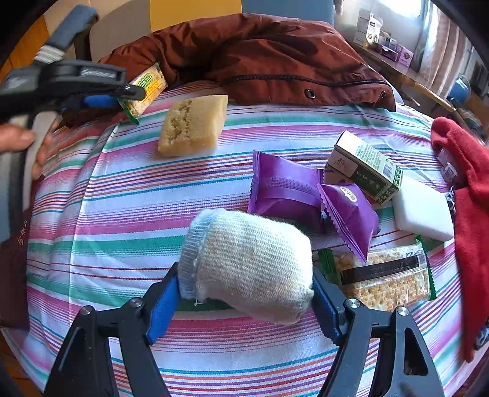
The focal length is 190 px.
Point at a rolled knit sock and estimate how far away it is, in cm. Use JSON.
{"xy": [248, 263], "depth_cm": 8.5}
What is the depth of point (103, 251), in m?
0.127
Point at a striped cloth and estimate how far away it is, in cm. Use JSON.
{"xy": [122, 195], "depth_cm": 15.2}
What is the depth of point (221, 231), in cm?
9.2
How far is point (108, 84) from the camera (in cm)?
10.9
